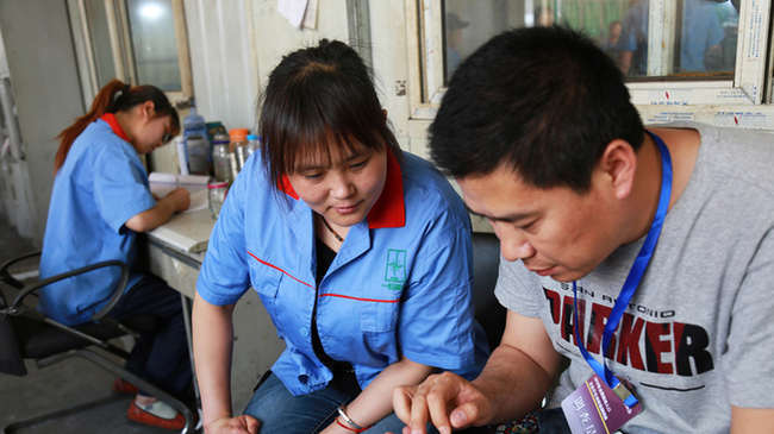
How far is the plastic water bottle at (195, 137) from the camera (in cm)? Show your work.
Opposite edges: (193, 107), (199, 175)
True span ≈ 33.2 cm
Apparent span = √((199 - 193)² + (175 - 107)²) = 68 px
Focal length ≈ 570 px
Depth = focal length × true span / apparent span = 570 × 33.2 / 68 = 278.3 cm
